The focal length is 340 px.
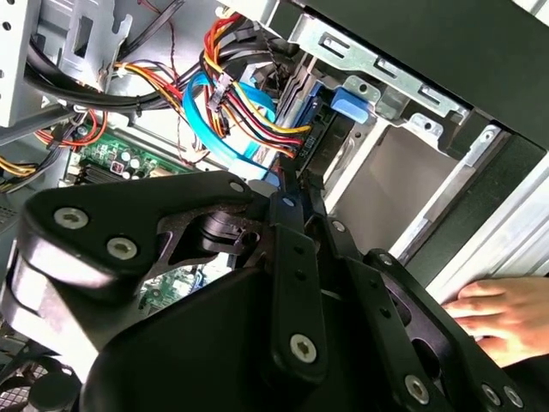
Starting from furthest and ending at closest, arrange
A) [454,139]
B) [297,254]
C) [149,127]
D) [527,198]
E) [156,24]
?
1. [527,198]
2. [149,127]
3. [156,24]
4. [454,139]
5. [297,254]

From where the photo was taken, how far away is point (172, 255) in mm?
102

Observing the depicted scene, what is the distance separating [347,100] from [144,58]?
0.691 ft

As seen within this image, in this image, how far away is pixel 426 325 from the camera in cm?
9.9

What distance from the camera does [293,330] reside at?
6.7 cm

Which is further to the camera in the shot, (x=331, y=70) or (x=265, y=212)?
(x=331, y=70)

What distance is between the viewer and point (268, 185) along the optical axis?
12.9cm

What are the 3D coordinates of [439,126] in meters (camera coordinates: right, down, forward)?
(0.078, -0.036, 0.158)

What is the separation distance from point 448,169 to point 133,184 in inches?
6.21

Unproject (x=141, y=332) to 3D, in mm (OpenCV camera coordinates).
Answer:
(-24, 23, 61)

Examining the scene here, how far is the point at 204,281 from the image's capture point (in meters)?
0.379

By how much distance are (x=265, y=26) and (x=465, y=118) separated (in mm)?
95

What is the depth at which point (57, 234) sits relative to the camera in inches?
2.50

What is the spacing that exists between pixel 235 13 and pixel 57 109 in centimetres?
17.0

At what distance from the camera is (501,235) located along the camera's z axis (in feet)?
1.222

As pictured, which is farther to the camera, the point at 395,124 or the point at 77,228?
the point at 395,124

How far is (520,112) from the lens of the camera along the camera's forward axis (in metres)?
0.141

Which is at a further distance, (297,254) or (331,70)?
(331,70)

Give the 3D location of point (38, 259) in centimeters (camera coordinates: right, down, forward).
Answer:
(-4.5, 1.1, 6.5)

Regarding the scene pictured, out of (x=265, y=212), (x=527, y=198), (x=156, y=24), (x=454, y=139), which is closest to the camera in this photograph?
(x=265, y=212)

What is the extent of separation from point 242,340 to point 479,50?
138 millimetres

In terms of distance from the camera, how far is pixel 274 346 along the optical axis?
0.203 ft
